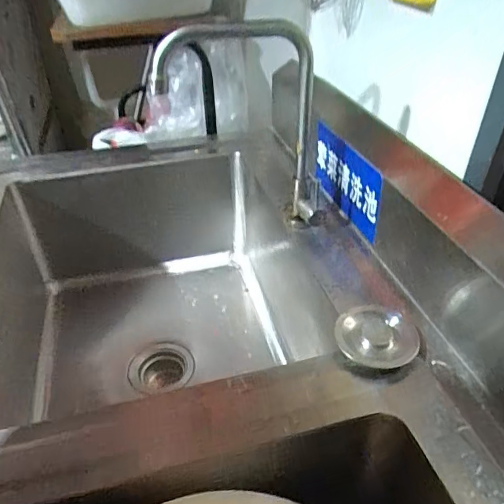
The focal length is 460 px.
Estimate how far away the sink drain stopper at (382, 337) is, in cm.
47.8
